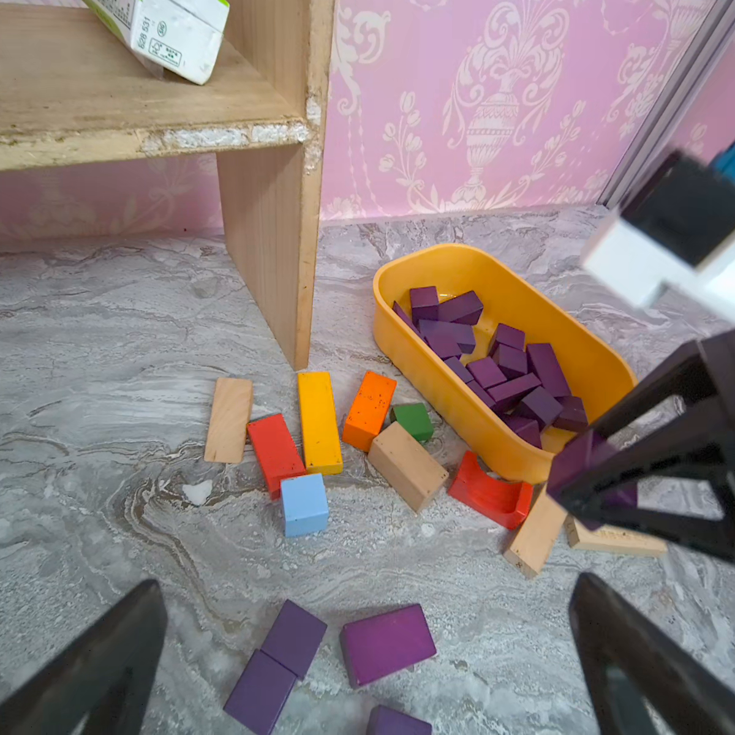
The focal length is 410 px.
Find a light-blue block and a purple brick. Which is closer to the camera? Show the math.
Light-blue block: pixel (302, 491), depth ≈ 29.4 cm
Purple brick: pixel (388, 641), depth ≈ 25.6 cm
Depths: 25.6 < 29.4
Closer: purple brick
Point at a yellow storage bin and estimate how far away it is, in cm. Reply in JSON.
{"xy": [457, 269], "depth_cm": 47.6}
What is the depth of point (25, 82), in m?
0.212
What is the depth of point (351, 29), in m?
0.448
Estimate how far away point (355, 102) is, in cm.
50.2
